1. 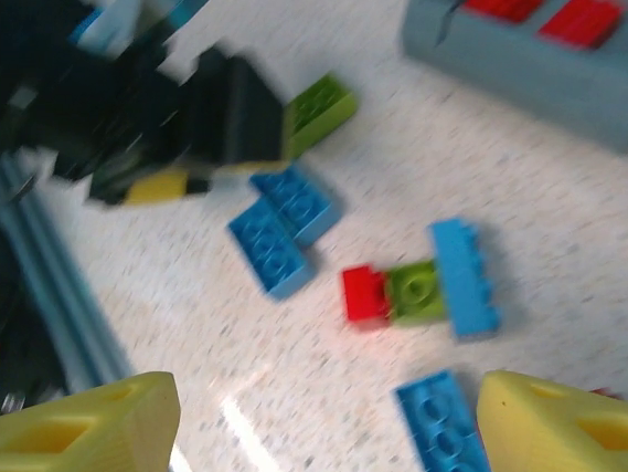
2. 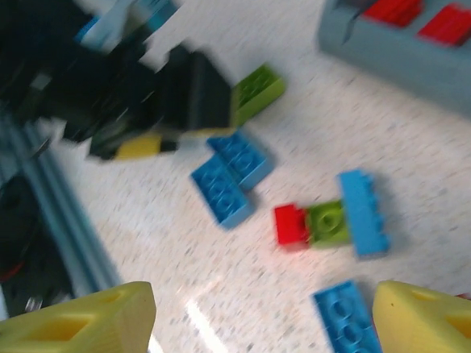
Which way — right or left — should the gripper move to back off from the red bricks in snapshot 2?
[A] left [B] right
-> [A] left
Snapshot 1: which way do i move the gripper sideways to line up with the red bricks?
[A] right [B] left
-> [A] right
